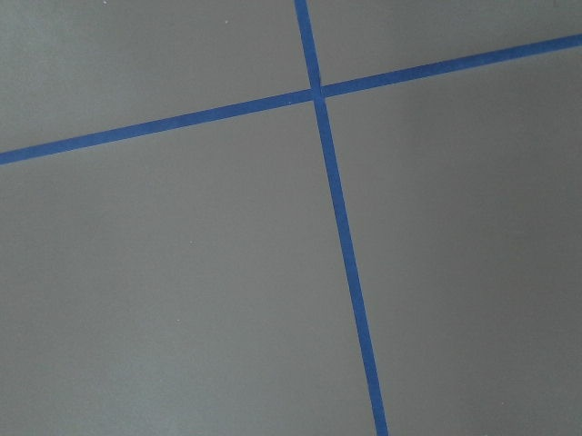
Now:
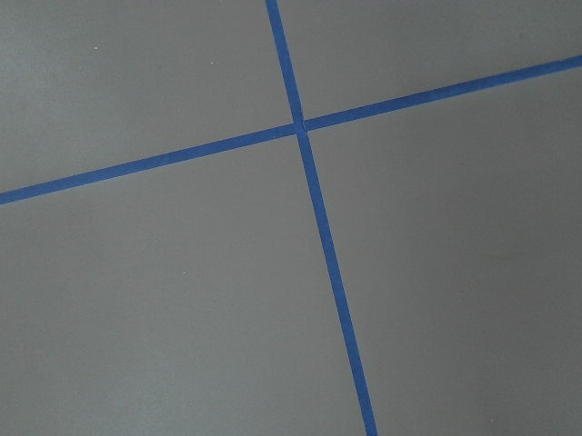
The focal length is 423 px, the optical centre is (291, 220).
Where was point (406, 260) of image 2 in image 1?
[423, 236]
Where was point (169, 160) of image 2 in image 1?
[179, 123]
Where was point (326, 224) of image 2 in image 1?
[341, 197]
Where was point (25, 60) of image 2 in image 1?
[30, 13]
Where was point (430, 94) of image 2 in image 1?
[456, 63]
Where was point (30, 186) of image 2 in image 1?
[32, 146]
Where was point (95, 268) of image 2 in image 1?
[98, 234]
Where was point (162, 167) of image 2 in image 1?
[171, 131]
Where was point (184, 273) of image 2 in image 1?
[190, 243]
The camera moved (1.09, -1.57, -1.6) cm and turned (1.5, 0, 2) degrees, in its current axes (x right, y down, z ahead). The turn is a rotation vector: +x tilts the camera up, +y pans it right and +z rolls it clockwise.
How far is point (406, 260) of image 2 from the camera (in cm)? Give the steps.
Match in image 1: (423, 236)
Lens distortion: small
With the camera's turn undone = (423, 236) rotated by (-1.5, 0, -2) degrees = (424, 242)
Parallax in x = 424 - 406 = 18 px
Pixels from centre = 424 - 291 = 133 px
Depth = (focal length × move right - pixels from centre × move ahead) / parallax = (423 × 1.09 - 133 × (-1.6)) / 18 = (461.07 - (-212.8)) / 18 = 673.87 / 18 = 37.4 cm
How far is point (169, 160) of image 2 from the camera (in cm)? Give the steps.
Match in image 1: (179, 123)
Lens distortion: small
With the camera's turn undone = (179, 123) rotated by (-1.5, 0, -2) degrees = (177, 139)
Parallax in y = 139 - 160 = -21 px
Pixels from centre = 139 - 220 = -81 px
Depth = (focal length × move down - pixels from centre × move ahead) / parallax = (423 × (-1.57) - (-81) × (-1.6)) / (-21) = (-664.11 - 129.6) / (-21) = -793.71 / (-21) = 37.8 cm
